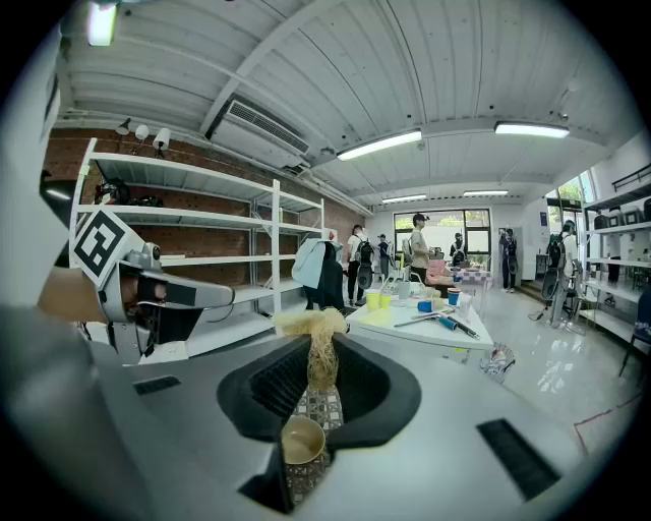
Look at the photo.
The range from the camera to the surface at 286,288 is 2.05 m.
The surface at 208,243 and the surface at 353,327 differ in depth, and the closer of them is the surface at 353,327.
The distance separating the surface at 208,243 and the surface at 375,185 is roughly 4.06 m.
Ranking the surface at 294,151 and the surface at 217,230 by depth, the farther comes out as the surface at 294,151.
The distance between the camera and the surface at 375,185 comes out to 3.87 m.
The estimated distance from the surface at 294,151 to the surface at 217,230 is 1.67 m.
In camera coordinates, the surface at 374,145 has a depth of 1.74 m.
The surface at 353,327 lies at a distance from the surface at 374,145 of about 2.20 m.
